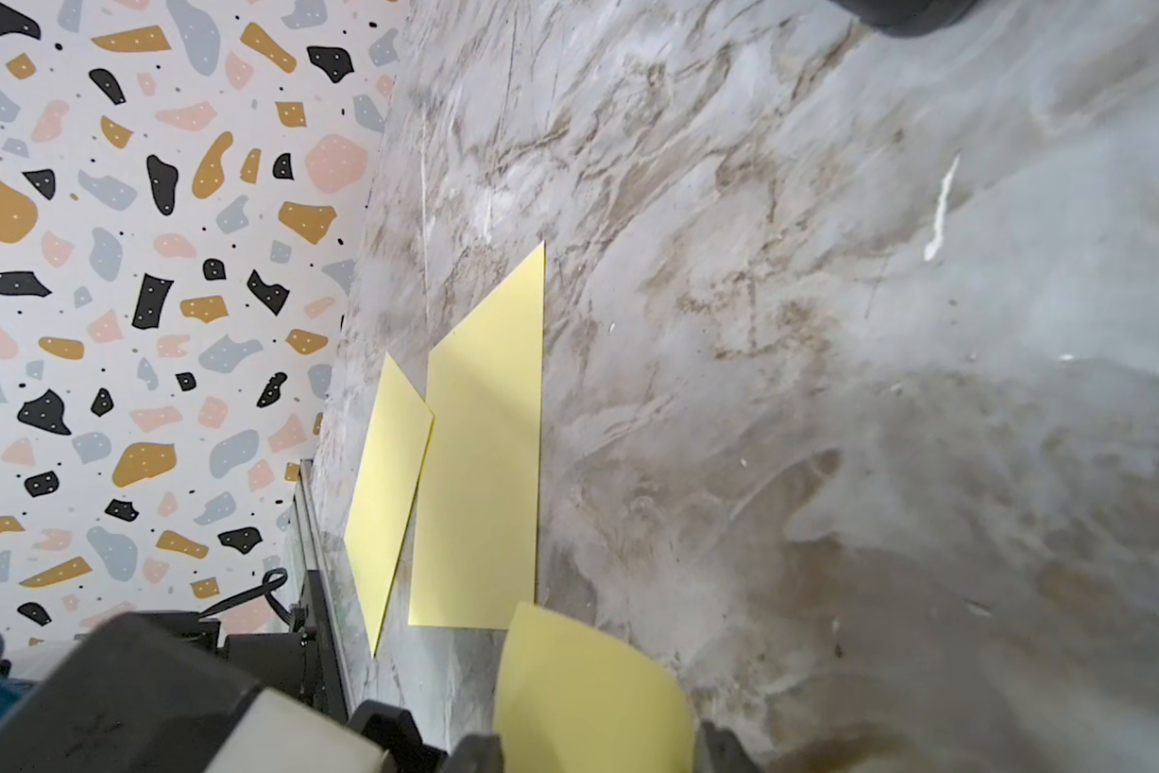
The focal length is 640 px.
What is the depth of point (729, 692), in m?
0.145
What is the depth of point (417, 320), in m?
0.416
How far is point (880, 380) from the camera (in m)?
0.125
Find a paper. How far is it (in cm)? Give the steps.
Location: (476, 513)
Edges: (470, 627), (484, 298)
Apparent span = √((484 - 470)² + (627 - 298)²) = 329 px
Physical span ≈ 14.4 cm
Distance from the camera = focal length · physical span / apparent span = 640 · 14.4 / 329 = 28.0 cm
